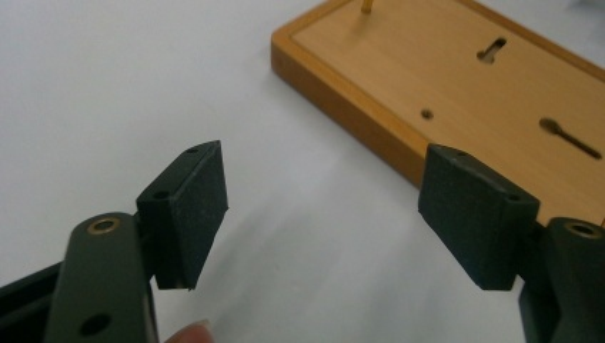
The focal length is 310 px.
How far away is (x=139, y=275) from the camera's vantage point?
0.181 ft

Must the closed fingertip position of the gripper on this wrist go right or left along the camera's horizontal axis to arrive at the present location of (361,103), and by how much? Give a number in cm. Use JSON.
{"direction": "right", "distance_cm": 2.3}

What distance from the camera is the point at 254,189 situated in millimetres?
140

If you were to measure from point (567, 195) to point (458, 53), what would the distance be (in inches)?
3.33

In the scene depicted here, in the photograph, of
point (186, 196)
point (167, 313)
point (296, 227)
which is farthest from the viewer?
point (296, 227)

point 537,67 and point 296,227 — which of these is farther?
point 537,67

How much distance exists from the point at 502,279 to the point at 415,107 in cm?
8.8

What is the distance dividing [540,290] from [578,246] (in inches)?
0.47

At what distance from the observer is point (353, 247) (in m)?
0.130

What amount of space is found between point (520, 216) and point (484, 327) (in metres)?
0.073

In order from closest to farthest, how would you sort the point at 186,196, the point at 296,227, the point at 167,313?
the point at 186,196
the point at 167,313
the point at 296,227

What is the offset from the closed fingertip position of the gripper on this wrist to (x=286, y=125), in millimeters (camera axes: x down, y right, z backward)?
(-19, -13, -51)

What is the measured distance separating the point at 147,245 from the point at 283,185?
7.8cm

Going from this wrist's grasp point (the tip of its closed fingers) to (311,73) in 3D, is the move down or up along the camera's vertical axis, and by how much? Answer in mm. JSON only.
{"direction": "up", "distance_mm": 44}

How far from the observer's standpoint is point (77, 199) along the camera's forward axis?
0.130 metres

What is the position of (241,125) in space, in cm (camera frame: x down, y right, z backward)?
(-2.4, -3.1, -15.6)

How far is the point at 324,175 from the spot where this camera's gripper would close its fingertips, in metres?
0.040

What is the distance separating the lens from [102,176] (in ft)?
0.447

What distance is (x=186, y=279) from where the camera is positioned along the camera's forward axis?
74 mm

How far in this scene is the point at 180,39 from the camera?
18.2cm

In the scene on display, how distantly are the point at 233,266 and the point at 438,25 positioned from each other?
0.546 ft

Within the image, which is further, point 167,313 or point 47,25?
point 47,25

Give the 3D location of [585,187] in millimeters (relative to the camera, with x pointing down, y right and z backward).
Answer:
(7, 117, -127)

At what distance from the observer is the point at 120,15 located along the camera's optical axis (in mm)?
188

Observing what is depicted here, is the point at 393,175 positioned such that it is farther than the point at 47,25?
No

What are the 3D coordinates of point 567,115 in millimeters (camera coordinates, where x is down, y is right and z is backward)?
(-27, 126, -147)

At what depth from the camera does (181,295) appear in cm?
11.6
